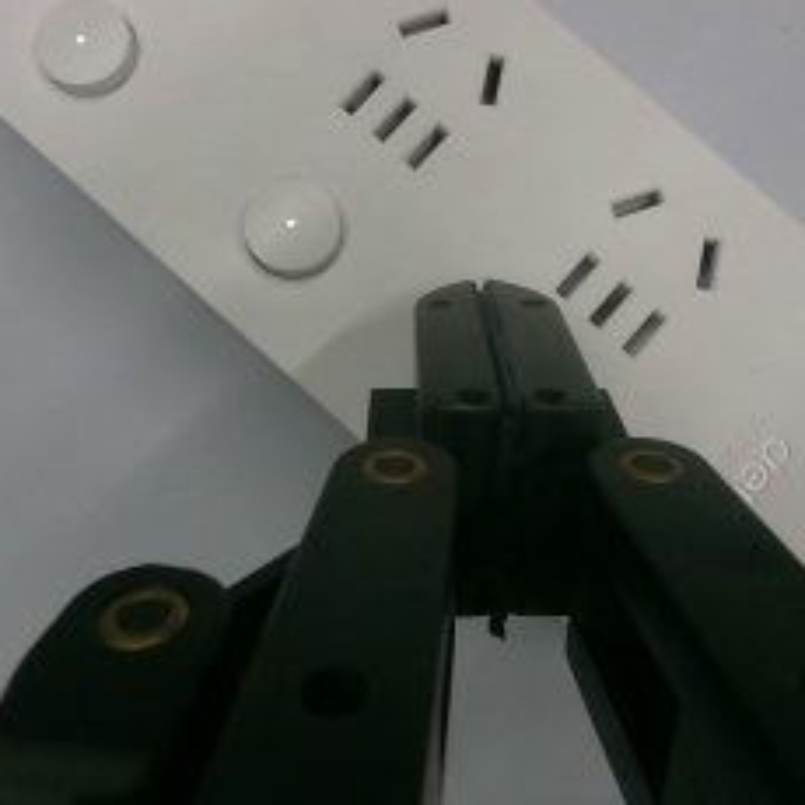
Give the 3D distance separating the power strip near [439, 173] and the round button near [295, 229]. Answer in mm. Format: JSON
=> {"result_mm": 23}
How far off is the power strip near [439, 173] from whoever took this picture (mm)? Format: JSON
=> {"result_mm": 115}
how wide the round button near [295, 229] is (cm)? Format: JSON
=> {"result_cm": 1.4}
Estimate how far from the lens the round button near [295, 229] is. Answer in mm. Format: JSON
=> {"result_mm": 113}
